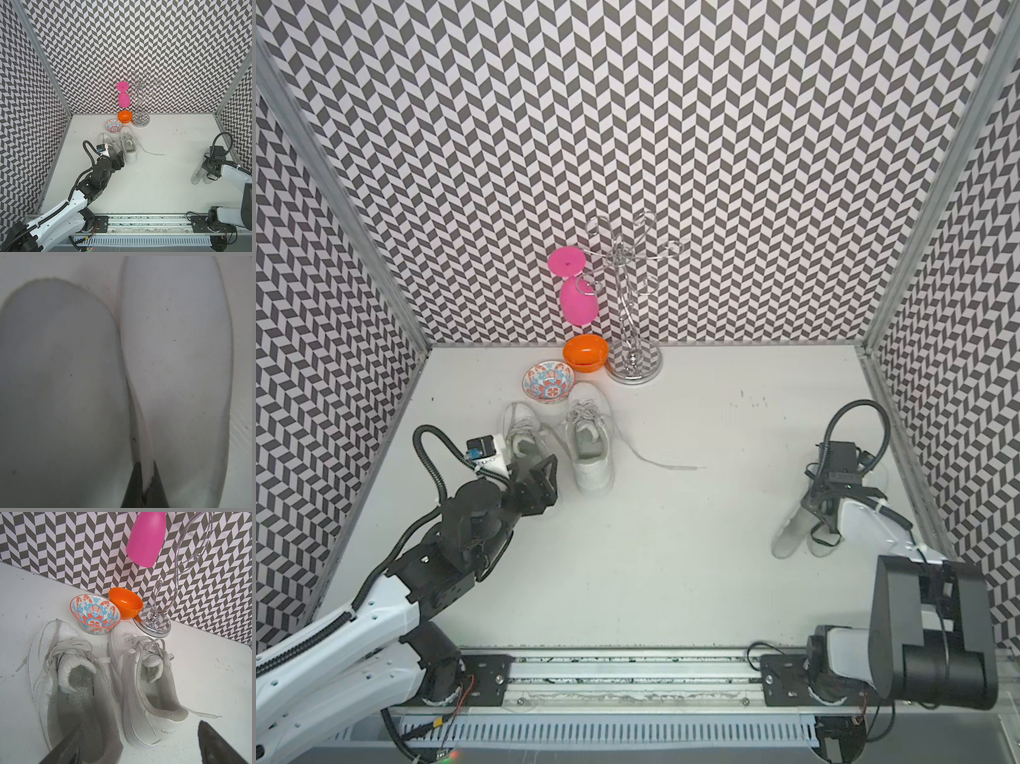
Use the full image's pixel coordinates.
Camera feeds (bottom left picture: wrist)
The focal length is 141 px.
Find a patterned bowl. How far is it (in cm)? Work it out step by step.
Position in the image: (96, 614)
Opposite edges: (79, 595), (110, 630)
Apparent span = √((110 - 79)² + (630 - 595)²) = 47 px
Physical span ≈ 12.7 cm
Depth = focal length · physical span / apparent span = 141 · 12.7 / 47 = 38.1 cm
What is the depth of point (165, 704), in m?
0.241
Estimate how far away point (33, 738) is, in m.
0.210
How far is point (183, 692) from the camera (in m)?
0.379
